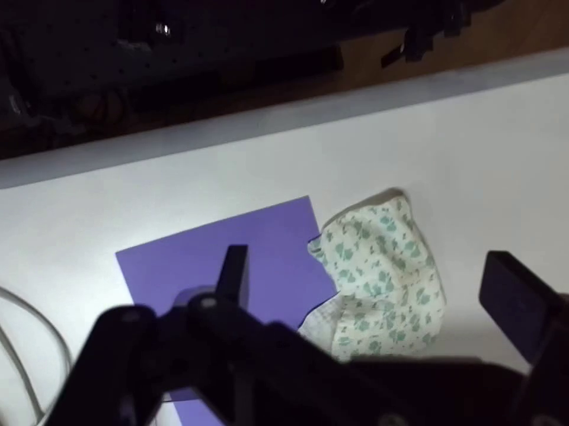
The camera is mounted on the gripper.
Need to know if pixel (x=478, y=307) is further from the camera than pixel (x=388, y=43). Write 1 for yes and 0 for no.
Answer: 0
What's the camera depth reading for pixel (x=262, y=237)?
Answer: 56.6 centimeters
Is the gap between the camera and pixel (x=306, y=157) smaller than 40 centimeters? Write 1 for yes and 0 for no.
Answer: 0
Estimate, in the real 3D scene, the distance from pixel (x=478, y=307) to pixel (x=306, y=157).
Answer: 32.7 centimeters
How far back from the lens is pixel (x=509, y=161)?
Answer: 58.5 centimeters
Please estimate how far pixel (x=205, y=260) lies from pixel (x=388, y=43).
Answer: 96.5 centimeters
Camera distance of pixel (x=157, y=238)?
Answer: 55.2 centimeters
